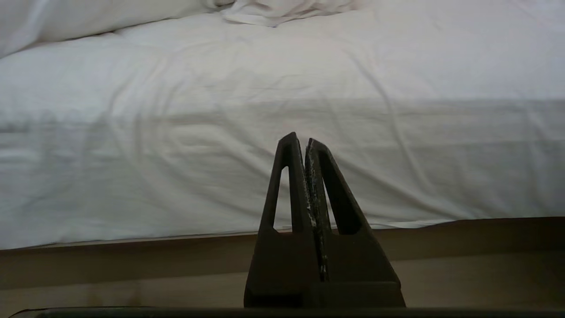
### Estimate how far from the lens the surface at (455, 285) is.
70.6 cm

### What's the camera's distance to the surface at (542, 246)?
74.5 cm

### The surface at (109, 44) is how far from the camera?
43.7 cm

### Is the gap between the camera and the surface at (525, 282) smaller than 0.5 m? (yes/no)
no

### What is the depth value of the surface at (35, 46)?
40.9 cm

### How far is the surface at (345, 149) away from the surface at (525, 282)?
68.3 cm

